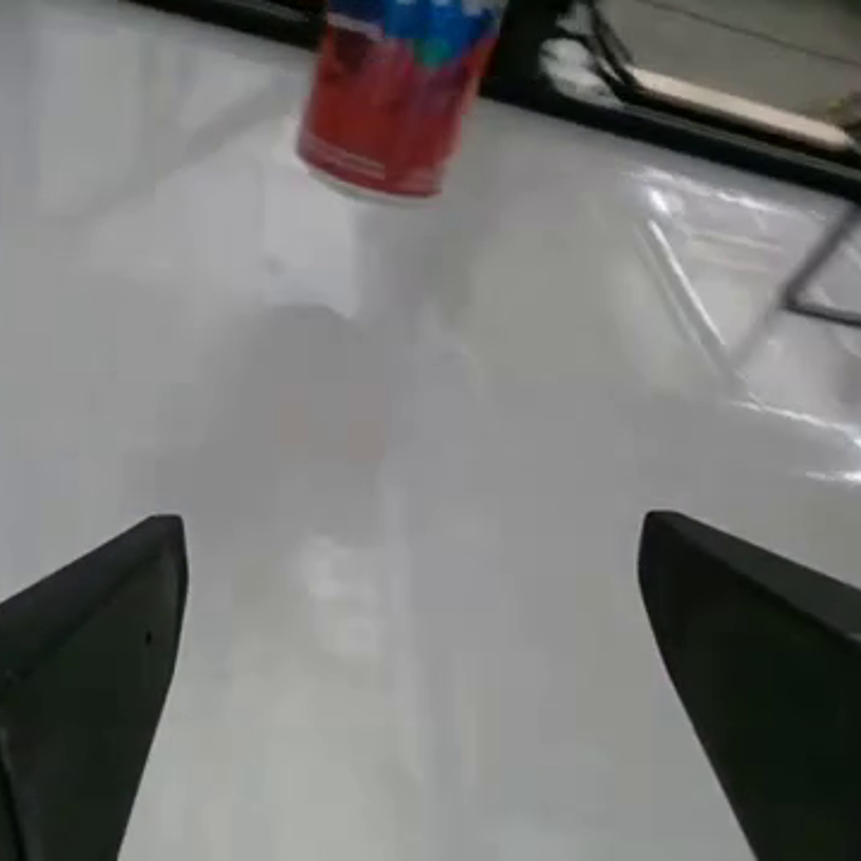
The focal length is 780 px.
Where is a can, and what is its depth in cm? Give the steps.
Pixel: (407, 49)
Endpoints: (317, 68), (468, 103)
Apparent size = √((468 − 317)² + (103 − 68)²) = 155 px
True size ≈ 6.2 cm
Distance = focal length × true size ÷ apparent size = 780 × 6.2 ÷ 155 = 31.2 cm
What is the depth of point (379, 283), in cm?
37.5
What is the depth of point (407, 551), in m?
0.27
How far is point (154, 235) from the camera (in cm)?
35.6
